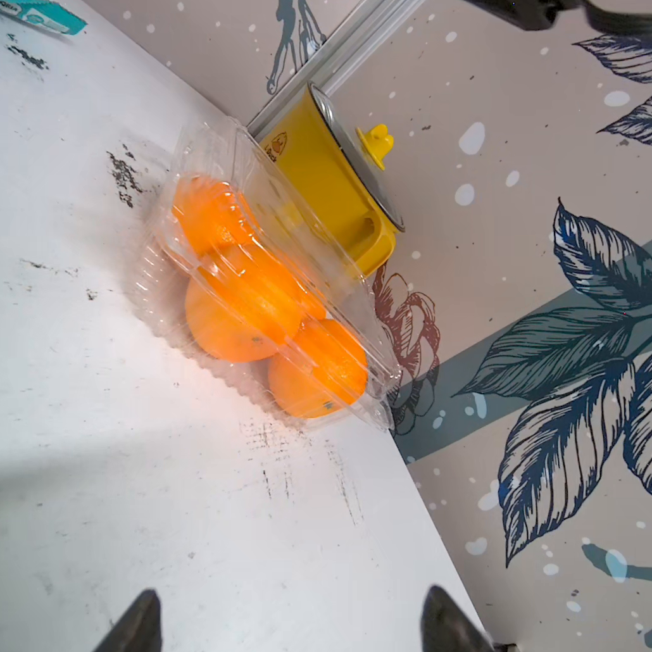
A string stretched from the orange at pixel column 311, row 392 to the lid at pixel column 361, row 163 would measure 9in.
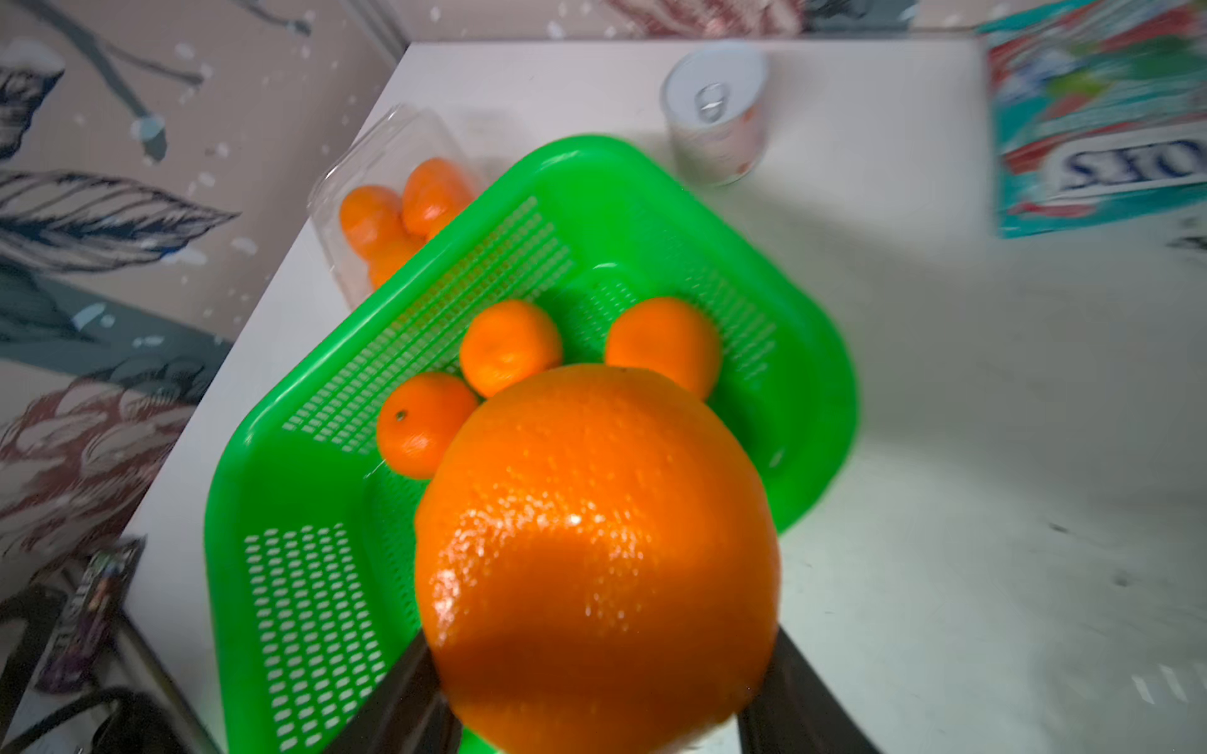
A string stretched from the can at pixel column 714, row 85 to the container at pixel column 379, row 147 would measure 12in.
